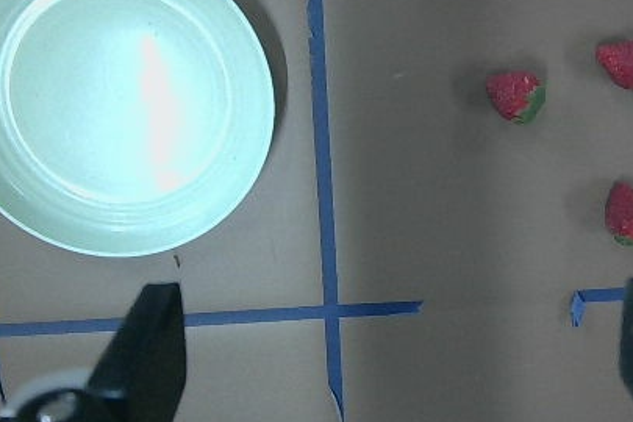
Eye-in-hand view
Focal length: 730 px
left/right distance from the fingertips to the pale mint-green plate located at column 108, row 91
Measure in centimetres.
16.8 cm to the left
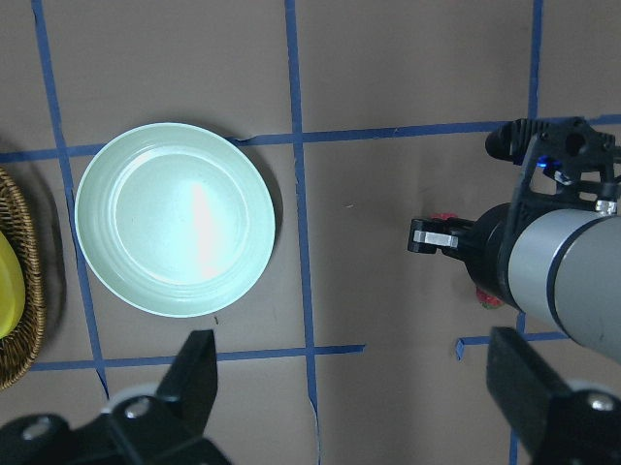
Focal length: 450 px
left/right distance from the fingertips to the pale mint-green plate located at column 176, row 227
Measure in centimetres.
16.6 cm to the left
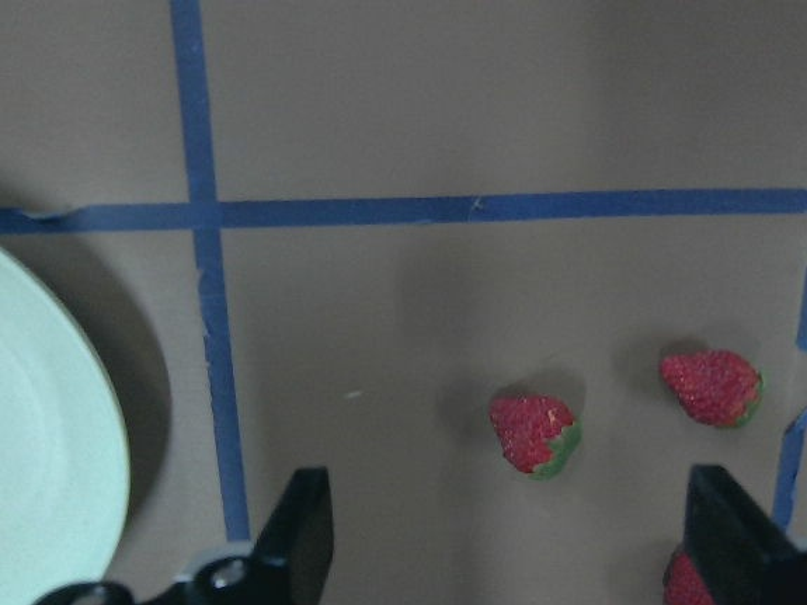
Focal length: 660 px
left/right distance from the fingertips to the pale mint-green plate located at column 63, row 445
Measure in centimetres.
16.2 cm to the left
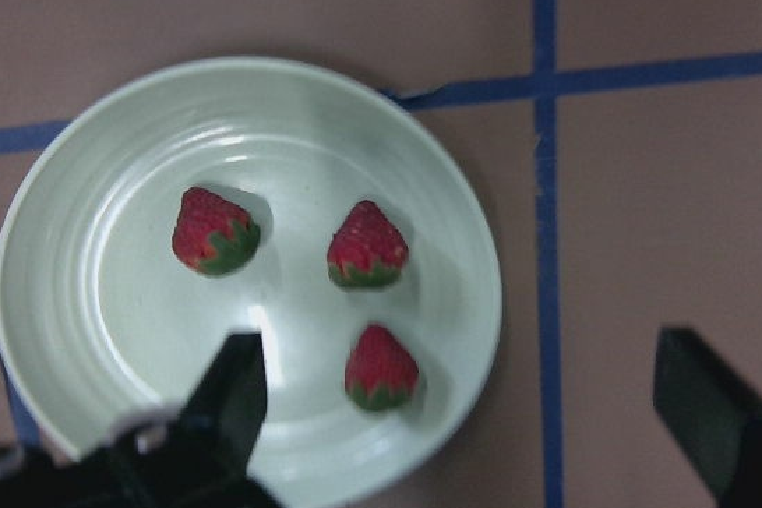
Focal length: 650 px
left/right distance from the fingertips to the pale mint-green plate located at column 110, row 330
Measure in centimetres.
14.1 cm to the left
